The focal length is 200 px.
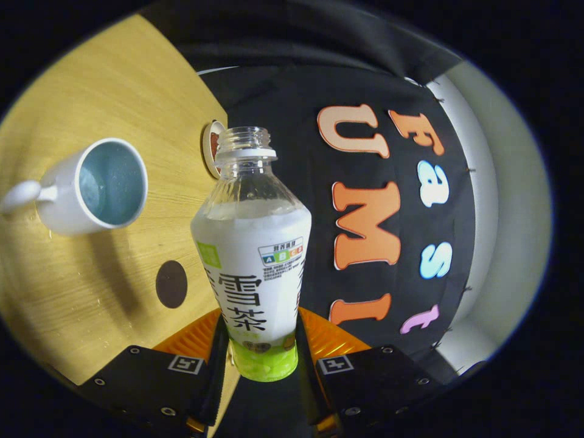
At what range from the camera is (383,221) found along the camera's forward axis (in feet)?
2.50

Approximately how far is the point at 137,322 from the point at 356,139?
98.7cm

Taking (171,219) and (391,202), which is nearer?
(171,219)

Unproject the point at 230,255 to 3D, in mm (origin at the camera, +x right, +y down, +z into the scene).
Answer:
(-24, 17, 76)

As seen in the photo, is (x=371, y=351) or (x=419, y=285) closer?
(x=371, y=351)

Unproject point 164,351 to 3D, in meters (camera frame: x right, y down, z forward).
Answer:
(-0.063, 0.080, 0.065)

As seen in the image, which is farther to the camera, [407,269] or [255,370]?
[407,269]

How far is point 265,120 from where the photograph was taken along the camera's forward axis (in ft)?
2.58

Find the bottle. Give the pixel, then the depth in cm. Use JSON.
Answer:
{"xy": [255, 255], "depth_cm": 7.6}

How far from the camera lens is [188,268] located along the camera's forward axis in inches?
14.97

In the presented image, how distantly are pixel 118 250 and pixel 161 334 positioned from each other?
0.19 meters

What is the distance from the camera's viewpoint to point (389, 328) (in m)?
0.74

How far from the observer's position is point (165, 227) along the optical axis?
1.093ft

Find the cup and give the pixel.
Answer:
(81, 188)

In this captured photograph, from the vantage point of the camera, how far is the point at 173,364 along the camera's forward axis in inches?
2.03

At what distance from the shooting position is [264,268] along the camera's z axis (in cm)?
8.0

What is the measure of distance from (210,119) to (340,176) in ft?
1.84

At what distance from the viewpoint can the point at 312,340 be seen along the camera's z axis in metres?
0.09

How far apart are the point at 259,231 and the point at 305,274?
70.3 cm
